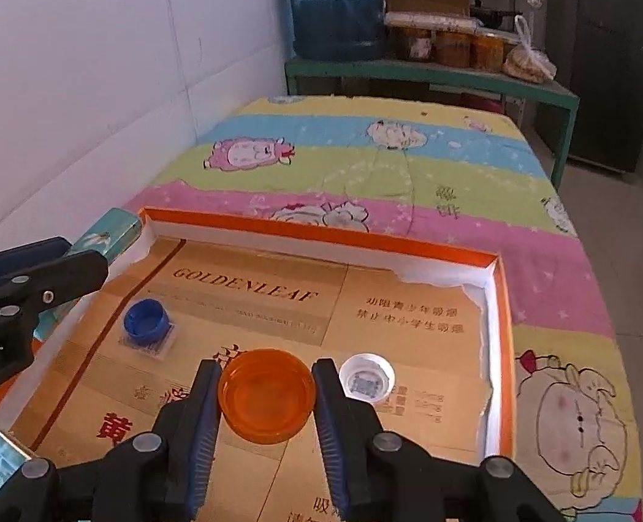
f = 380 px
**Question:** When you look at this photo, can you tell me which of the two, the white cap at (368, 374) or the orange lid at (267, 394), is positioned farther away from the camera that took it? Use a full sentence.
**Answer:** Of the two, the white cap at (368, 374) and the orange lid at (267, 394), the farther is the white cap.

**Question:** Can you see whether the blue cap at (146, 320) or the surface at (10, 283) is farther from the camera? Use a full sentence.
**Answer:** Of the blue cap at (146, 320) and the surface at (10, 283), the more remote from the camera is the blue cap at (146, 320).

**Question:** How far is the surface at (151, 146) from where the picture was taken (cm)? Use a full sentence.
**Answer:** The range from the camera to the surface at (151, 146) is 44.2 cm.

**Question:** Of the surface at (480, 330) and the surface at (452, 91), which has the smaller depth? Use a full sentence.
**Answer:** Of the surface at (452, 91) and the surface at (480, 330), the one nearer the lens is the surface at (480, 330).

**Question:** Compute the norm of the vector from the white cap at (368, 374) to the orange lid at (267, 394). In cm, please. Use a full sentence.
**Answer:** Going straight from the white cap at (368, 374) to the orange lid at (267, 394) covers 10.5 cm.

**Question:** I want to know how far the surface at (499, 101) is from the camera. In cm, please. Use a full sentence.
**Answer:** The range from the camera to the surface at (499, 101) is 149.4 cm.

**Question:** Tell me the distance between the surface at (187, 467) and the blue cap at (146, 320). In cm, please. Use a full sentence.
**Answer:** The surface at (187, 467) and the blue cap at (146, 320) sit about 19.4 cm from each other.

